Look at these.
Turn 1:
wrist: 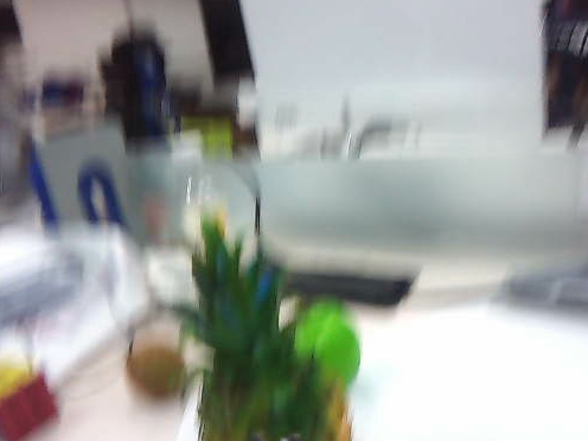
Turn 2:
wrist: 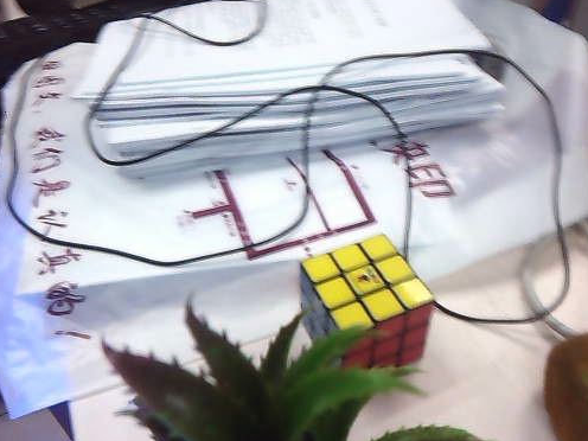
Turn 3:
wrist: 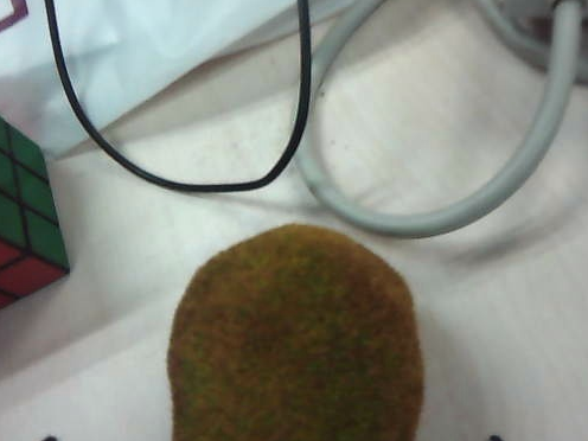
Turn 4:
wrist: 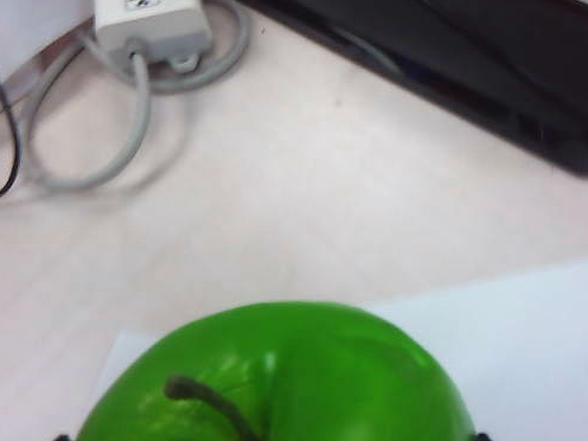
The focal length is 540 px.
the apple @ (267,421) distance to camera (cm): 9
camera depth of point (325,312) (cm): 11
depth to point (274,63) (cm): 32
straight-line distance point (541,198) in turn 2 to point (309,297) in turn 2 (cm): 19
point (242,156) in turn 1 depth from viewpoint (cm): 81
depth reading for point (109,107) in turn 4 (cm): 32
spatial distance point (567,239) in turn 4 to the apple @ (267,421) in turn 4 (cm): 20
